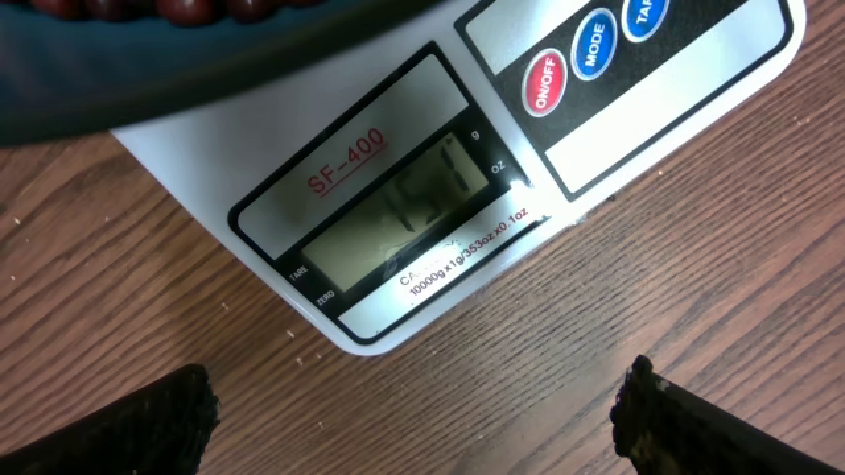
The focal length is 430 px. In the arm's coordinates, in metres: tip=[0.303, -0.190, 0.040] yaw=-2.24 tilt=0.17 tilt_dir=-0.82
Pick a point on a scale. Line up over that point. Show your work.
Scale: at (383, 176)
Going straight down, the gripper lands at: (418, 319)
Gap right in the picture ≈ -0.010 m
Gap up in the picture ≈ 0.043 m
Picture right, in the arm's axes = (cos(yaw), sin(yaw)) = (cos(-2.24), sin(-2.24)) = (-0.620, -0.784)
Picture up, in the arm's axes = (-sin(yaw), cos(yaw)) = (0.784, -0.620)
Move = gap right · picture right + gap up · picture up = -0.010 · (-0.620, -0.784) + 0.043 · (0.784, -0.620) = (0.040, -0.019) m
Target = tip + move = (0.303, -0.190) + (0.040, -0.019) = (0.343, -0.209) m
Length of the move = √(0.040² + (-0.019)²) = 0.044 m
Lined up before moving (within 0.02 m)? 0.044 ≥ 0.02, so no
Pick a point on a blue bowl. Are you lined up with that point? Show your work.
Blue bowl: at (95, 74)
Going straight down, the gripper lands at: (418, 319)
Gap right in the picture ≈ -0.076 m
Gap up in the picture ≈ 0.066 m
Picture right, in the arm's axes = (cos(yaw), sin(yaw)) = (cos(-2.24), sin(-2.24)) = (-0.620, -0.784)
Picture up, in the arm's axes = (-sin(yaw), cos(yaw)) = (0.784, -0.620)
Move = gap right · picture right + gap up · picture up = -0.076 · (-0.620, -0.784) + 0.066 · (0.784, -0.620) = (0.099, 0.019) m
Target = tip + move = (0.303, -0.190) + (0.099, 0.019) = (0.402, -0.171) m
Length of the move = √(0.099² + 0.019²) = 0.101 m
Lined up (within 0.02 m)? 0.101 ≥ 0.02, so no
